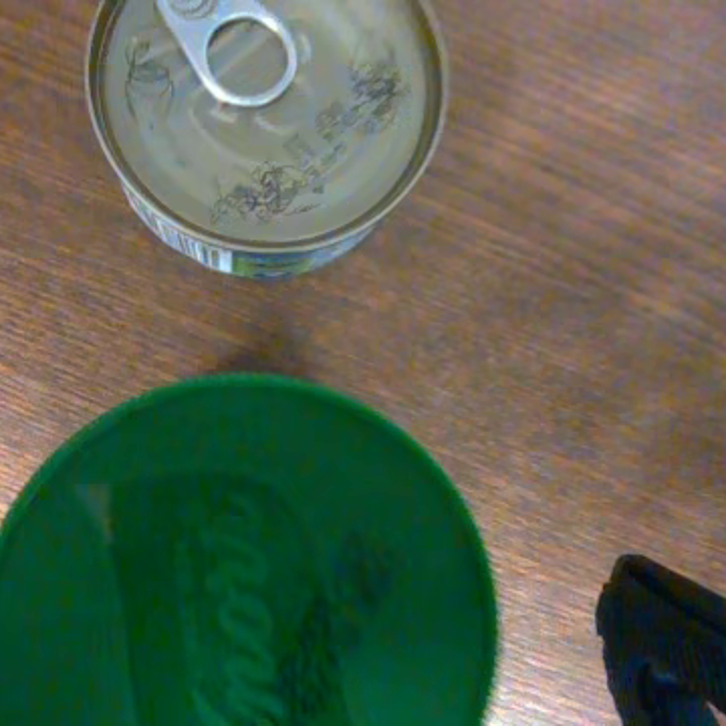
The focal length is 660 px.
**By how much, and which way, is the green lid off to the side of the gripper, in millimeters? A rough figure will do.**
5 mm to the left

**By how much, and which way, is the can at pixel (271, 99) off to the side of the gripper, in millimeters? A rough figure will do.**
2 mm to the left

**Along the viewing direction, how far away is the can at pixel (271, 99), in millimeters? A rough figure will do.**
139 mm

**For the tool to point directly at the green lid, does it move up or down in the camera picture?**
up

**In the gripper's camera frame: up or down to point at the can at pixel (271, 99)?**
up

